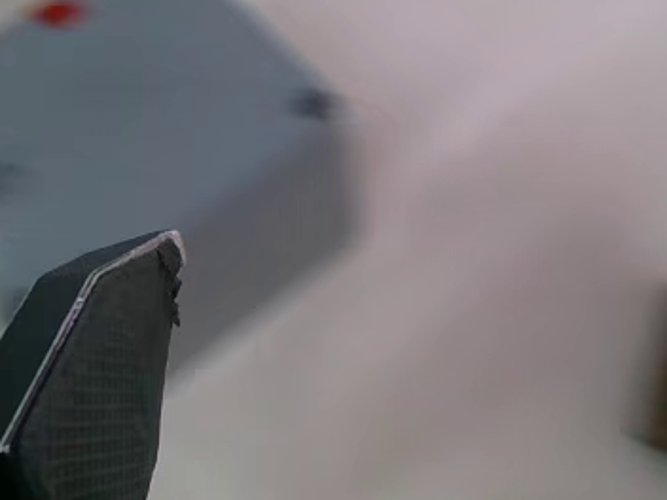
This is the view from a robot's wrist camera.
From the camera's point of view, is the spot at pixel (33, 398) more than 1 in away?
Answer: yes
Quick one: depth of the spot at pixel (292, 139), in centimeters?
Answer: Around 13.8 cm.
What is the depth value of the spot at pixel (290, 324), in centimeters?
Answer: Maybe 18.1 cm.
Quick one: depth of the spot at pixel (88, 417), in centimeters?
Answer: 7.3 cm, roughly.
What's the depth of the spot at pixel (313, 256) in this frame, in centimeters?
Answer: Around 17.5 cm.
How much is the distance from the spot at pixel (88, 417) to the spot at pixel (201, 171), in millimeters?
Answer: Looks like 70 mm.
